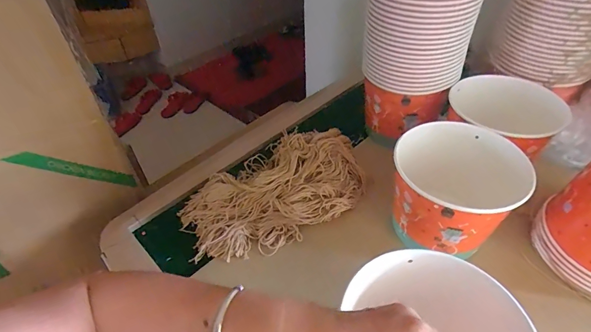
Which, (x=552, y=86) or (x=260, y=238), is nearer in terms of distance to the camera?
(x=260, y=238)

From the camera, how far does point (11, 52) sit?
46.8cm

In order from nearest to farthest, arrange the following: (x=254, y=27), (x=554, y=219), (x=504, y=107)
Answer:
1. (x=554, y=219)
2. (x=504, y=107)
3. (x=254, y=27)

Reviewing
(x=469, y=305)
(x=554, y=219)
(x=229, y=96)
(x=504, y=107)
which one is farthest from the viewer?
(x=229, y=96)

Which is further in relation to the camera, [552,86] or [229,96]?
[229,96]

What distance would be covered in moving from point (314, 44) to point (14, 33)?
1.006 metres

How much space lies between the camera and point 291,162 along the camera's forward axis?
550mm

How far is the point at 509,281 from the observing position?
0.442 meters

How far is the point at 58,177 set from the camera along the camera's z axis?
590 millimetres

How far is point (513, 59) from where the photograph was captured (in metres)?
0.572

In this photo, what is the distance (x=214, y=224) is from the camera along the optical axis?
0.521 metres

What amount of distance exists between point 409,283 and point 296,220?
0.202 metres

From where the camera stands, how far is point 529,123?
500 mm

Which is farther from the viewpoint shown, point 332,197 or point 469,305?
point 332,197

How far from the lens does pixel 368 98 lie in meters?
0.617

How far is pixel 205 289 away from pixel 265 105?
2.780 ft

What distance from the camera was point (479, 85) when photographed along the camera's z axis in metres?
0.553

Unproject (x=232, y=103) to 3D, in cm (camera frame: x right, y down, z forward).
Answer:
(-18.5, -18.5, 100.6)

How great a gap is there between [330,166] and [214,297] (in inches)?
12.78

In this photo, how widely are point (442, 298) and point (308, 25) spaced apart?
1.113m

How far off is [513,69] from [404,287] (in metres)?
0.444

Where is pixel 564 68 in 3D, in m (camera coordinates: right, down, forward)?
(0.424, -0.154, 0.541)

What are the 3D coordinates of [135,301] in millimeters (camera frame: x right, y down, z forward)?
(-134, 113, 288)
